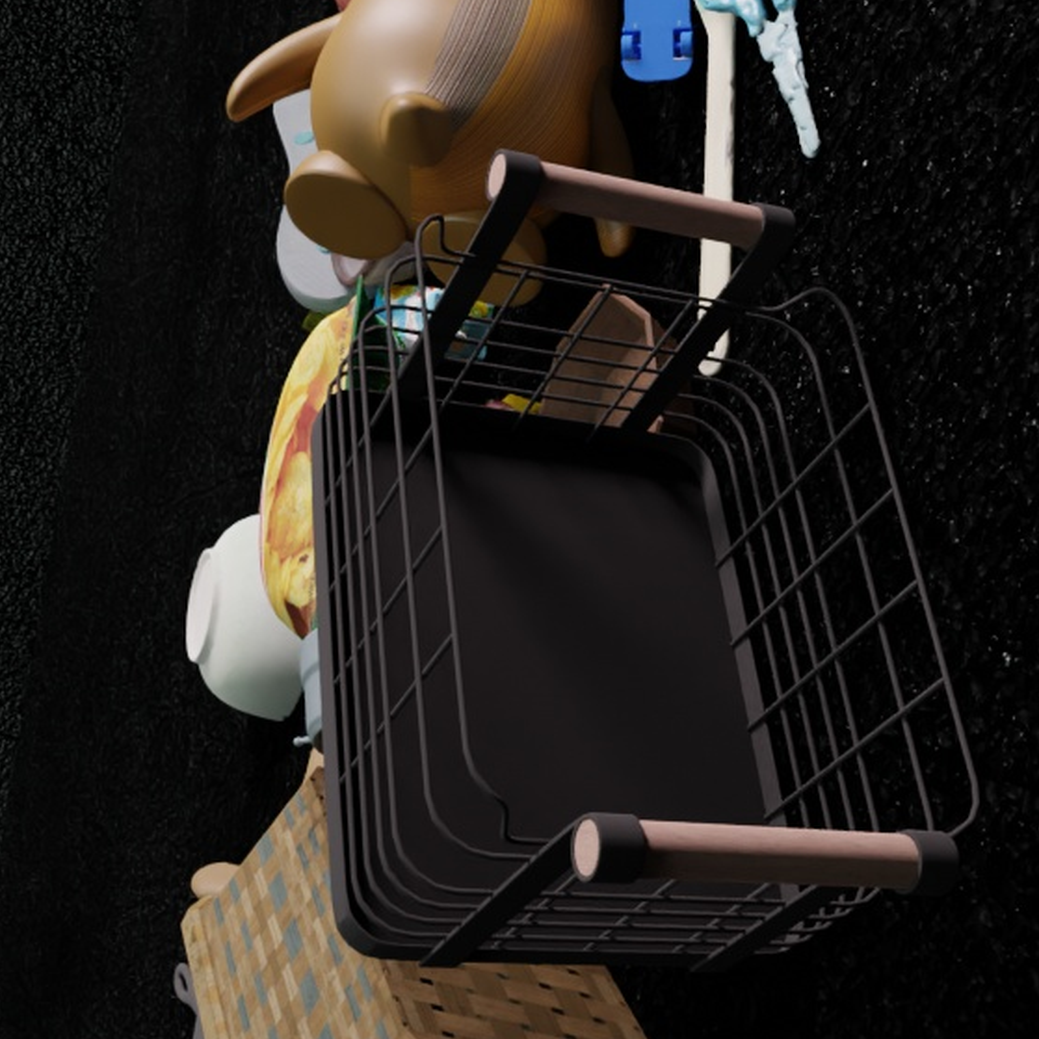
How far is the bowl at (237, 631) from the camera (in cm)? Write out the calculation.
Opposite edges: (221, 533), (284, 720)
Physical size ≈ 14.3 cm
Size in pixels = √((284 − 221)² + (720 − 533)²) = 197 px
Focal length ≈ 1710 px
Depth = focal length × physical size / size in pixels = 1710 × 14.3 / 197 = 124.1 cm
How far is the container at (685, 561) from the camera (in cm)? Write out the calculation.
Opposite edges: (644, 183), (644, 965)
Physical size ≈ 25.1 cm
Size in pixels = 965 − 183 = 782 px
Depth = focal length × physical size / size in pixels = 1710 × 25.1 / 782 = 54.9 cm
